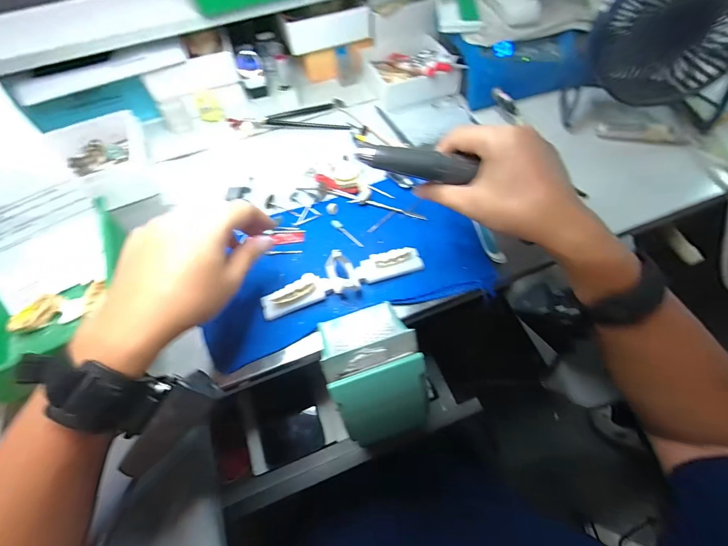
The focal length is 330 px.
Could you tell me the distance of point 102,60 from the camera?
1.447 feet

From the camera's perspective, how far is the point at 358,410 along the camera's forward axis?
0.259m

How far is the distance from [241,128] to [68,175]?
236mm

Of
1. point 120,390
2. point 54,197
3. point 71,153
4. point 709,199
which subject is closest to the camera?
point 120,390

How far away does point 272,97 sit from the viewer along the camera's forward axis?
0.559 m

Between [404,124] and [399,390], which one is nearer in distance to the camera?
[399,390]

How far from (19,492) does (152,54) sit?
0.515 meters

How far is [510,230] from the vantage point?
0.259 metres

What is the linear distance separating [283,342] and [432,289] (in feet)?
0.536

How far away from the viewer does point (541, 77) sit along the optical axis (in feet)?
1.578

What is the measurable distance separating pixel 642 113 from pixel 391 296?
17.56 inches

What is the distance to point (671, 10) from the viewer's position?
40.1 centimetres

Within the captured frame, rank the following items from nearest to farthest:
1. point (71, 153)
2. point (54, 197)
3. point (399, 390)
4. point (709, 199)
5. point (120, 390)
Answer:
point (120, 390) → point (399, 390) → point (54, 197) → point (709, 199) → point (71, 153)

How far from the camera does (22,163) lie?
31.4 centimetres

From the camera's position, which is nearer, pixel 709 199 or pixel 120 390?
pixel 120 390

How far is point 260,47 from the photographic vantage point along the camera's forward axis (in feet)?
1.808

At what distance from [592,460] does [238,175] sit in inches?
45.19

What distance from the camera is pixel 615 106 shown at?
47.0 cm

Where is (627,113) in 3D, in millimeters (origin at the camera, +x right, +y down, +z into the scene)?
(373, -226, 460)

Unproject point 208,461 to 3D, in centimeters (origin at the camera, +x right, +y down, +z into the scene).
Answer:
(-14.5, 17.6, 30.3)

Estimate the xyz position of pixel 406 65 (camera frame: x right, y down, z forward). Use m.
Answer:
(0.066, -0.322, 0.506)

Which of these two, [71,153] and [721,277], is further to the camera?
[71,153]

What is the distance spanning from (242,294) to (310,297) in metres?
0.074
